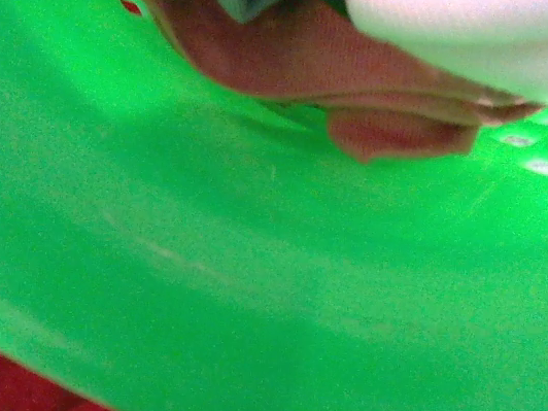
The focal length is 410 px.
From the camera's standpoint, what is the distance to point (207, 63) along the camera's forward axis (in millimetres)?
72

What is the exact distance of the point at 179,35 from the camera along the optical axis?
0.067 metres

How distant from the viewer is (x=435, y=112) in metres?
0.065

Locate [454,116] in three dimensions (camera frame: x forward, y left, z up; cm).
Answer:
(6.6, -3.0, 1.5)

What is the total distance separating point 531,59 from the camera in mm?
45

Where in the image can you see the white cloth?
(491, 22)

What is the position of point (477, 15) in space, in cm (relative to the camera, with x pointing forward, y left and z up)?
(4.2, -2.2, 2.0)

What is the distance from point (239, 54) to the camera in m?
0.072

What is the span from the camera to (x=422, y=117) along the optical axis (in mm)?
66

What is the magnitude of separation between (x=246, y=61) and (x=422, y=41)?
3.4cm

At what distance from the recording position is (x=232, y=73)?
2.87 inches

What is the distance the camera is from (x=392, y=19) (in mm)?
45
